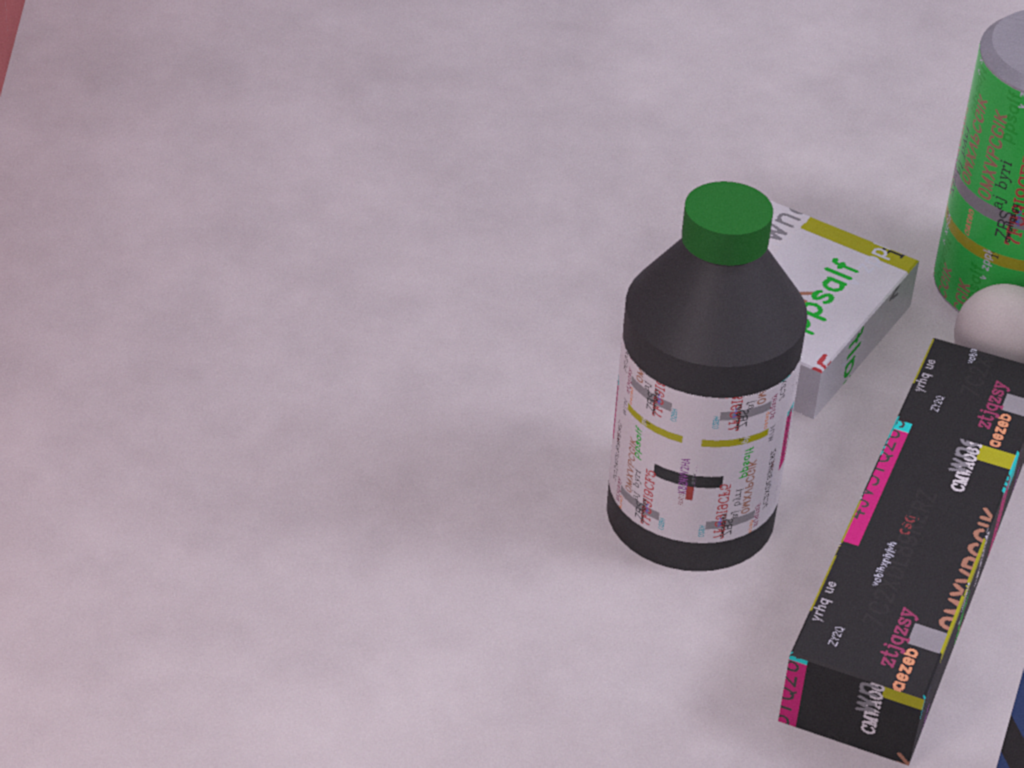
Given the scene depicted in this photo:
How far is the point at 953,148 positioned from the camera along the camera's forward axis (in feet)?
3.470

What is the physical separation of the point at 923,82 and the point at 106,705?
0.521 m

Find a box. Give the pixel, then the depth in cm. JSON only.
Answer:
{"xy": [910, 557], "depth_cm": 80.7}

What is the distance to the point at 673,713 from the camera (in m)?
0.795

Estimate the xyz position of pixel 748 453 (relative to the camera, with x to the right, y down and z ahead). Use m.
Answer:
(0.083, 0.024, 0.812)

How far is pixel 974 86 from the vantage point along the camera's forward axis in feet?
2.989

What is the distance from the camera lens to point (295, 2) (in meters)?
1.129

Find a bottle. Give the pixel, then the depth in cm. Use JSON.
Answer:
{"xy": [706, 388], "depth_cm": 78.9}

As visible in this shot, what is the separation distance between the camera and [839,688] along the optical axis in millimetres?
771

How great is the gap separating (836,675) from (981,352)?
18.1cm

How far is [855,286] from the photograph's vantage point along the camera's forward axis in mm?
937

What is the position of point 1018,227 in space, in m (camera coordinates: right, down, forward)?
(0.202, -0.062, 0.919)

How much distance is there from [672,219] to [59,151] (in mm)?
274

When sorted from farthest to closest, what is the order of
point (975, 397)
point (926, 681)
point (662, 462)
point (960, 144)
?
point (960, 144)
point (975, 397)
point (662, 462)
point (926, 681)

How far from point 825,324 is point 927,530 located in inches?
5.01

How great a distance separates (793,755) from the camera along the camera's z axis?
0.783 meters

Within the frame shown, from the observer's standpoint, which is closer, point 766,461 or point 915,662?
point 915,662

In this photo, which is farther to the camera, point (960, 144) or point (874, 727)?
point (960, 144)

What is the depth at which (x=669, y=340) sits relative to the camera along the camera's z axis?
2.577 feet
